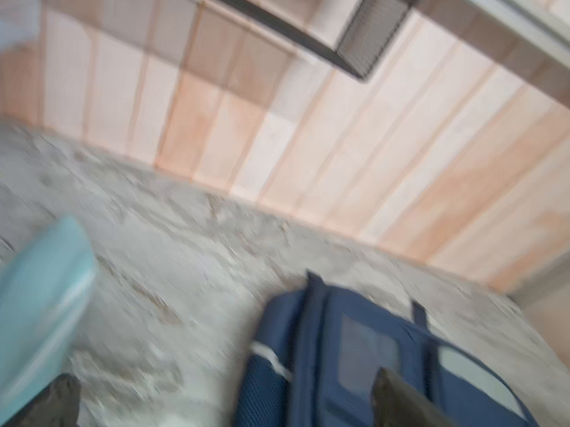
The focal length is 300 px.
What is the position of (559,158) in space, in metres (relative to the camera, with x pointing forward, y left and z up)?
(0.641, -0.471, 0.090)

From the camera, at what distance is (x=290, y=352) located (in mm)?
314

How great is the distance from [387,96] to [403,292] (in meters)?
0.322

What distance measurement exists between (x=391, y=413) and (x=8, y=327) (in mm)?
232

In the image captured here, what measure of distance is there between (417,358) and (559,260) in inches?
24.59

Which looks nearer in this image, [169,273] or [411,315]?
[169,273]

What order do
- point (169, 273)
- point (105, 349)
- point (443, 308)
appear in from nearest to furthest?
point (105, 349) < point (169, 273) < point (443, 308)

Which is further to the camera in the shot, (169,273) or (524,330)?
(524,330)

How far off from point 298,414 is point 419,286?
17.41 inches

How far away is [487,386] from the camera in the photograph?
1.348 feet

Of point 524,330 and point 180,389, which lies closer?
point 180,389

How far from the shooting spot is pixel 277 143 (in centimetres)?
51.8

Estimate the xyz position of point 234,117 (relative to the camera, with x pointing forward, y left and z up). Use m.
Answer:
(0.474, 0.084, 0.144)

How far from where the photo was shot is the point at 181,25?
0.385m

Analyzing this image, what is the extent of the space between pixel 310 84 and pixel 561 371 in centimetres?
70.9

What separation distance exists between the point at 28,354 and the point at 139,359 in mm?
99

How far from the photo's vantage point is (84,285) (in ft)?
0.794

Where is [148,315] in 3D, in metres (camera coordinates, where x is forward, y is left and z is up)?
(0.293, 0.145, -0.101)

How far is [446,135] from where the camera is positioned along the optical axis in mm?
573

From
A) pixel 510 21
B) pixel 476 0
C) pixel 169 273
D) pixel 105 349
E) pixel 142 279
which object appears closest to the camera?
pixel 105 349

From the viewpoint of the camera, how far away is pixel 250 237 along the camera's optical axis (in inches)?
18.42

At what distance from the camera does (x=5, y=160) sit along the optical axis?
316 mm

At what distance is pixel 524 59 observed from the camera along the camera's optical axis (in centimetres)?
51.9
